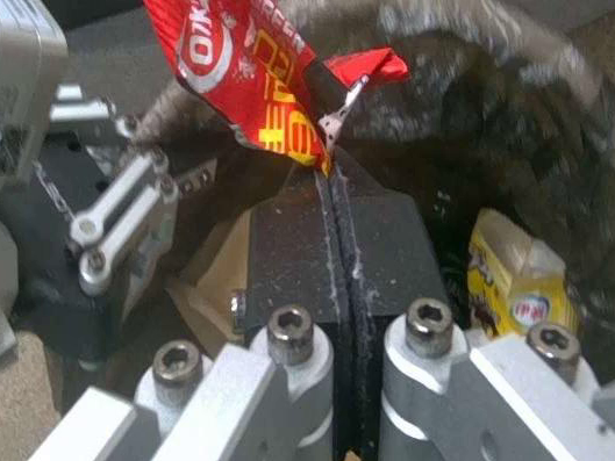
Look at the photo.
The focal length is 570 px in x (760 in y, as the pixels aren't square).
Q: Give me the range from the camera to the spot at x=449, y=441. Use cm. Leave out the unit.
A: 8.7
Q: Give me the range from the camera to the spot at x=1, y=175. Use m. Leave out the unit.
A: 0.164
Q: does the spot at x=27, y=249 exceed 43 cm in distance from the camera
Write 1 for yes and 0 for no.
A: 0
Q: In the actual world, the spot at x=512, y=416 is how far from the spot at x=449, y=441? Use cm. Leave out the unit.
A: 1.7
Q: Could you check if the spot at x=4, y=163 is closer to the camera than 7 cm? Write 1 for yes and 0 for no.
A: 0
